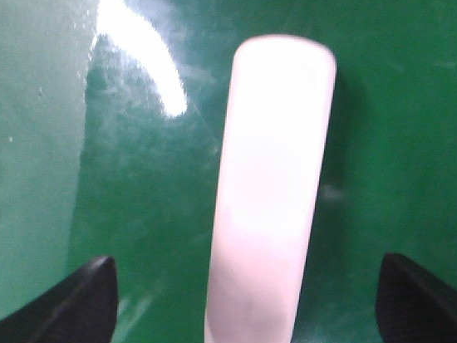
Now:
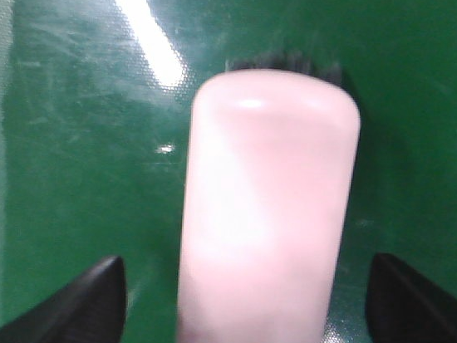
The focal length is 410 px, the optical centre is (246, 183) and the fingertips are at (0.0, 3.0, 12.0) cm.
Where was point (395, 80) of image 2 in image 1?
[365, 60]
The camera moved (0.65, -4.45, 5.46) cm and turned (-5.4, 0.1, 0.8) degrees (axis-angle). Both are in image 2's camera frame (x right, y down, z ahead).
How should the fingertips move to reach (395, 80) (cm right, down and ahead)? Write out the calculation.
Match in image 1: (365, 60)
Lens distortion: small
Without the rotation = (365, 60) rotated by (5.4, -0.1, -0.8) degrees = (366, 15)
Shift in y = 15 - 80 = -65 px
Pixels from centre = 15 - 183 = -168 px
Depth = (focal length * move down - pixels from centre * move ahead) / shift = (410 * (-4.45) - (-168) * 5.46) / (-65) = (-1824.5 - (-917.28)) / (-65) = -907.22 / (-65) = 14.0 cm
Right of the camera = (x - centre x) * depth / focal length = (395 - 246) * 14.0 / 410 = 5.1 cm
Down from the camera = (y - centre y) * depth / focal length = (80 - 183) * 14.0 / 410 = -3.5 cm
From the fingertips = (right, down, depth) - fingertips = (5.1, -3.5, 14.0) - (0.0, 3.0, 12.0) = (5.1, -6.5, 2.0) cm
Between the fingers? no
